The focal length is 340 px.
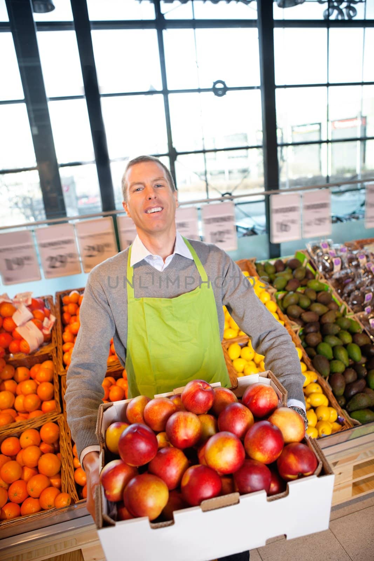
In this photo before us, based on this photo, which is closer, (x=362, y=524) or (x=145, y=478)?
(x=145, y=478)

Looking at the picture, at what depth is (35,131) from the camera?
3529 millimetres

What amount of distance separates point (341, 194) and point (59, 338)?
11.2 metres

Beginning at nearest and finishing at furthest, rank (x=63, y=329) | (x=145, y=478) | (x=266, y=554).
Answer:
(x=145, y=478) < (x=266, y=554) < (x=63, y=329)

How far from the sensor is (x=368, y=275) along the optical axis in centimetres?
322

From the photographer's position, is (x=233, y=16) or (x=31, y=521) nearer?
(x=31, y=521)

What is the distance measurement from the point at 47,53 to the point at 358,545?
550cm

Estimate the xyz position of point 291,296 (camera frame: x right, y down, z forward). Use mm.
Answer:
(893, 136, 2885)

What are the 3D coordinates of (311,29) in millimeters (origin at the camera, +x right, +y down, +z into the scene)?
(1980, -3985, 5371)

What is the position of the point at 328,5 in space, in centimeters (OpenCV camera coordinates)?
(217, -422, 519)

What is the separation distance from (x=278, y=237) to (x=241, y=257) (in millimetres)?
2455

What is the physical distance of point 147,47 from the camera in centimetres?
455

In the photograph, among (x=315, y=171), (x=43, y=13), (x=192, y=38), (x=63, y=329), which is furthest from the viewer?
(x=315, y=171)

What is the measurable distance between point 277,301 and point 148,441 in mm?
2391

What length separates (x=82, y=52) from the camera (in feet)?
11.4

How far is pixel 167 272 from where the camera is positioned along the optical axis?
1606 mm

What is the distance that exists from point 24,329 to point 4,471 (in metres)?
0.93

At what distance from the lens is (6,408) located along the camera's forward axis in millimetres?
2162

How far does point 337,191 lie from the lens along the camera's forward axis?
658cm

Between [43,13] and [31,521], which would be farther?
[43,13]

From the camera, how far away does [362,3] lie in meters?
5.14

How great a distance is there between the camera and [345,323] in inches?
108

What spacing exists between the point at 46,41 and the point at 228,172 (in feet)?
11.3
